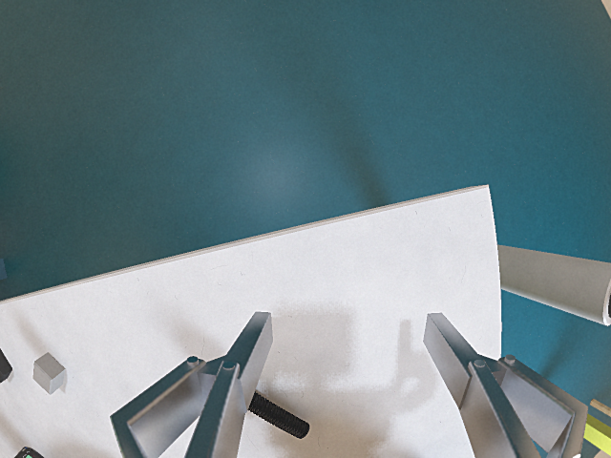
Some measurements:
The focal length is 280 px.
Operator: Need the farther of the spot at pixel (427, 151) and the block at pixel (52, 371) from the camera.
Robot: spot at pixel (427, 151)
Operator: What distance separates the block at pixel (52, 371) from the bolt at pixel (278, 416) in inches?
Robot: 8.3
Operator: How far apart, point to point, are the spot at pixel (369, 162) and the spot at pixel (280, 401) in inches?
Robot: 38.9
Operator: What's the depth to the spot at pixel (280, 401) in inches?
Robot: 7.7
